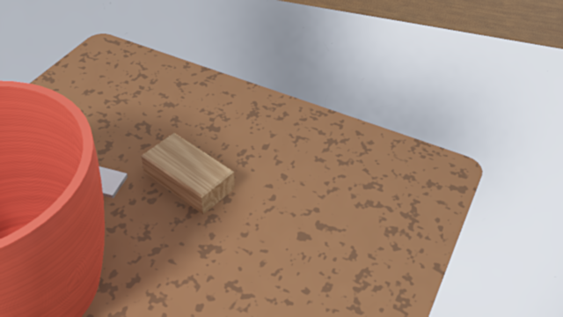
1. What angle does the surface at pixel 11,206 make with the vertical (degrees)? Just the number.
14
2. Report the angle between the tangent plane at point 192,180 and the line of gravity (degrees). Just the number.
90
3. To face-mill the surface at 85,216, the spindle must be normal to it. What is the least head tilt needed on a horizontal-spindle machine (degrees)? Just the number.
3
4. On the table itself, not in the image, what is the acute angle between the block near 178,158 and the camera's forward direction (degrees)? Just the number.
51
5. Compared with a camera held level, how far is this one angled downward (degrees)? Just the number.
45
